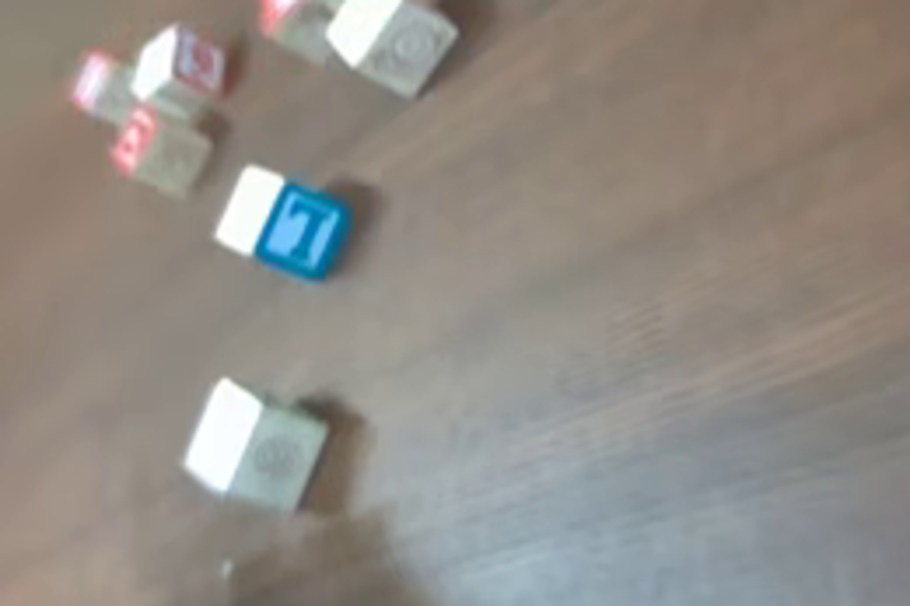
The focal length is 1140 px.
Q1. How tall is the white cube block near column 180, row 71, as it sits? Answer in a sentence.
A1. Its top is 3.0 cm up.

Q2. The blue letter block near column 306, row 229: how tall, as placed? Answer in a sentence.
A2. I'd say 2.6 cm.

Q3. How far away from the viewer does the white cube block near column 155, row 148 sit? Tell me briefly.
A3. Close to 50.6 cm.

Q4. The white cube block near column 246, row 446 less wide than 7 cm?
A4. Yes

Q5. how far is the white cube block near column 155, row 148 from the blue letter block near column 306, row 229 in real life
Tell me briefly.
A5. 13.4 cm or so.

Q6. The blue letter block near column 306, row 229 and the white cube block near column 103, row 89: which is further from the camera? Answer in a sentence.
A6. It would be the white cube block.

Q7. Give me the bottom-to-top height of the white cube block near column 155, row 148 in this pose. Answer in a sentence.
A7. It's 3.1 cm tall.

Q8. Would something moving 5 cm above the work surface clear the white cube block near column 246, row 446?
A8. Yes

